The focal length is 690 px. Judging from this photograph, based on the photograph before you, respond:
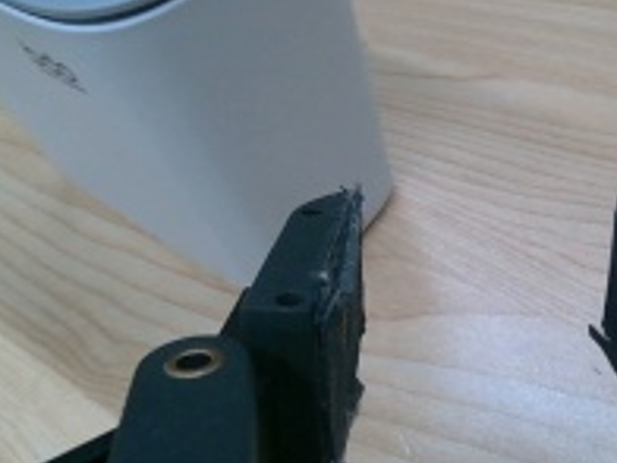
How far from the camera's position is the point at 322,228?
9.5 centimetres

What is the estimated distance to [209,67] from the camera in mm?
160

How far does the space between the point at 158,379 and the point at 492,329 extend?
0.487ft

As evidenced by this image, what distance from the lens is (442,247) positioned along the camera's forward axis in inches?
8.85

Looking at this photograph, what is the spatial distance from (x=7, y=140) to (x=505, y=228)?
0.227 metres

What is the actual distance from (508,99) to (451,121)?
0.079 feet

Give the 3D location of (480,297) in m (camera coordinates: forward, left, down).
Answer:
(0.209, -0.054, 0.021)

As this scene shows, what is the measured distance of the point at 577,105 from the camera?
0.246m

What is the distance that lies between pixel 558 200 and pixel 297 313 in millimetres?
172

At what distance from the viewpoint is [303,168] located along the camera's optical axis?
0.198m

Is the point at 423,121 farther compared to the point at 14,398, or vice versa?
the point at 423,121

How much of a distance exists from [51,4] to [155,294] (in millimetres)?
118

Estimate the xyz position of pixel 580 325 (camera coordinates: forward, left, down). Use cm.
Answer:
(19.3, -8.0, 2.8)

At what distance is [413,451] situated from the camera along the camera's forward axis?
186mm

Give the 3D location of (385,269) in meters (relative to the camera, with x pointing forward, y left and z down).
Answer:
(0.226, -0.026, 0.012)

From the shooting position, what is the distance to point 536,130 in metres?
0.244

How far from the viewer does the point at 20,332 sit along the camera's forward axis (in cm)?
25.6

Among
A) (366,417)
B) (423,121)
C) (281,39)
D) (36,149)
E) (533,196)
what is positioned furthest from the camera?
(36,149)

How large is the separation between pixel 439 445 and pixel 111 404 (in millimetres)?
104

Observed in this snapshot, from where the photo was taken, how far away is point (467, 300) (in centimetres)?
20.9

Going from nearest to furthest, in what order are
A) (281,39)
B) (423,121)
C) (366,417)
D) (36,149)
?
(281,39) < (366,417) < (423,121) < (36,149)

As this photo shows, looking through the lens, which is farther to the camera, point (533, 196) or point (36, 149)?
point (36, 149)

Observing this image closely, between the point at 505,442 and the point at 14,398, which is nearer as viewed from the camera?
the point at 505,442
